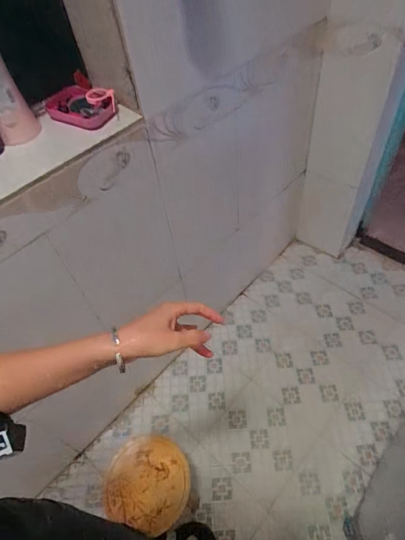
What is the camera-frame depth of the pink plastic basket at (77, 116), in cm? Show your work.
Opposite edges: (45, 103), (117, 112)
Physical size across the line of sight ≈ 15.6 cm
Size in pixels = √((117 - 45)² + (112 - 103)²) = 73 px
Focal length ≈ 350 px
Depth = focal length · physical size / size in pixels = 350 · 15.6 / 73 = 74.8 cm
